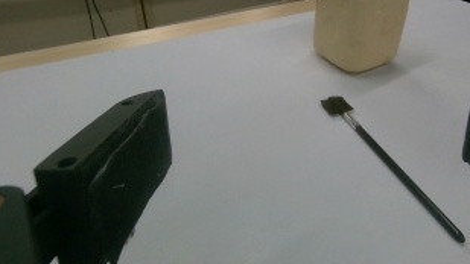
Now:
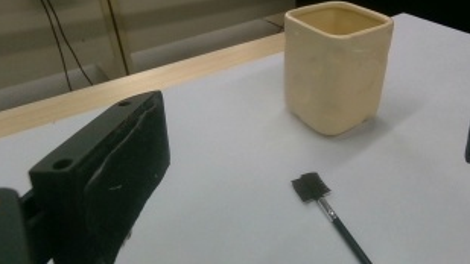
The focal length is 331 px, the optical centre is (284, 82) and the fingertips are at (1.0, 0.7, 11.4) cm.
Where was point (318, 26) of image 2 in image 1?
out of view
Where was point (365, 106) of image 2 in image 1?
[386, 49]
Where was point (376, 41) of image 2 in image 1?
out of view
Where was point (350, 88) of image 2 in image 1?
[374, 28]
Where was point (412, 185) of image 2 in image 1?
[425, 111]
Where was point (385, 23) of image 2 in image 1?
out of view
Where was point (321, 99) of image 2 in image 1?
[348, 36]
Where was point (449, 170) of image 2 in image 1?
[460, 105]
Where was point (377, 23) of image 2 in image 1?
out of view
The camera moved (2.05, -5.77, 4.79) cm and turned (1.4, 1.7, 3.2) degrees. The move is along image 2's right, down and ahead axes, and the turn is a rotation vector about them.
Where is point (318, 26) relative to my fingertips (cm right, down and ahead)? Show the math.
Same point in image 1: out of view, so can't triangulate
Estimated depth ≈ 34.6 cm
Right of the camera = (x - centre x) * depth / focal length = (318 - 284) * 34.6 / 331 = 3.6 cm
Down from the camera = (y - centre y) * depth / focal length = (26 - 82) * 34.6 / 331 = -5.9 cm
Offset = (right, down, depth) - fingertips = (3.6, -5.9, 34.6) - (1.0, 0.7, 11.4) = (2.6, -6.6, 23.2) cm
Would closing now pinch that exact spot? no
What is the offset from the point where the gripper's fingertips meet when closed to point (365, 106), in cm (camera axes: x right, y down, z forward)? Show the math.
Same point in image 1: (386, 49)
Lens distortion: small
Corrected for the turn = (386, 49) rotated by (-1.4, -1.7, -3.2) degrees = (373, 52)
Disparity in y = 52 - 106 = -54 px
Pixels from centre = 52 - 82 = -30 px
Depth = (focal length * move down - pixels from centre * move ahead) / disparity = (331 * (-5.77) - (-30) * 4.79) / (-54) = (-1909.87 - (-143.7)) / (-54) = -1766.17 / (-54) = 32.7 cm
Right of the camera = (x - centre x) * depth / focal length = (365 - 284) * 32.7 / 331 = 8.0 cm
Down from the camera = (y - centre y) * depth / focal length = (106 - 82) * 32.7 / 331 = 2.4 cm
Offset = (right, down, depth) - fingertips = (8.0, 2.4, 32.7) - (1.0, 0.7, 11.4) = (7.0, 1.7, 21.3) cm
Would closing now pinch that exact spot? no
